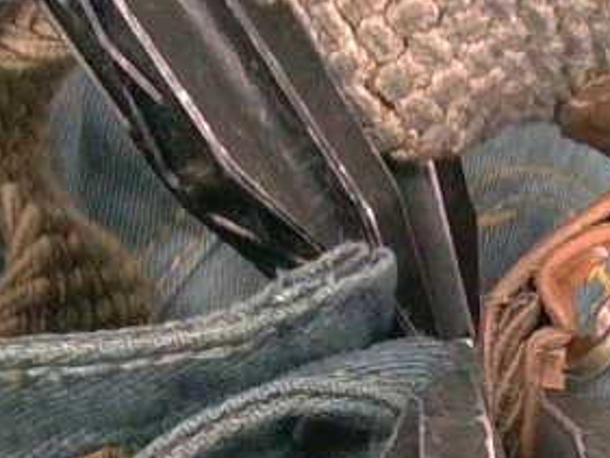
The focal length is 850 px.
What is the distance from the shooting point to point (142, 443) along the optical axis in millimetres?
102

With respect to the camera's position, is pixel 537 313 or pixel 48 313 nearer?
pixel 537 313

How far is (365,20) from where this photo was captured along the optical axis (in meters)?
0.111

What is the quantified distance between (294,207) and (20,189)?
0.163ft

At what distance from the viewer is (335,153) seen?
0.111 meters

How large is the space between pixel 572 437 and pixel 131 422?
50mm

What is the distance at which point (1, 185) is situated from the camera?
138 mm

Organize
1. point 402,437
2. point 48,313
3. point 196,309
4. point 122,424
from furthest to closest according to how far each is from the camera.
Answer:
point 196,309
point 48,313
point 122,424
point 402,437

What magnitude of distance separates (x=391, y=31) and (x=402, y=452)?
5.8 centimetres

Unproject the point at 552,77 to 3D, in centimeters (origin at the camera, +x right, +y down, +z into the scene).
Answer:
(3.3, -2.0, 11.3)

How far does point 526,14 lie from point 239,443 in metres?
0.065

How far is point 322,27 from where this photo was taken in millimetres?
112

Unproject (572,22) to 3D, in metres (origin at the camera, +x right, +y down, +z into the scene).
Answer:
(0.035, -0.027, 0.110)

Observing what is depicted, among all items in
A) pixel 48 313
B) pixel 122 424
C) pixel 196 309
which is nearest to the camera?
pixel 122 424

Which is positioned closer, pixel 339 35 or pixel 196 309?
pixel 339 35

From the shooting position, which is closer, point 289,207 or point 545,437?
point 545,437

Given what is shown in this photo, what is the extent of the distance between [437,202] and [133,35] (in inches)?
1.72

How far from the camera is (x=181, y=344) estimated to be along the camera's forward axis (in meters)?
0.095

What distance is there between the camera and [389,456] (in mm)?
75

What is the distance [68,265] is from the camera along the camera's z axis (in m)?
0.132

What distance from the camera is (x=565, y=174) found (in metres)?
0.185

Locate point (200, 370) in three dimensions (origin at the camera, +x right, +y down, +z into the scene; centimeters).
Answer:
(-1.1, 1.6, 9.7)
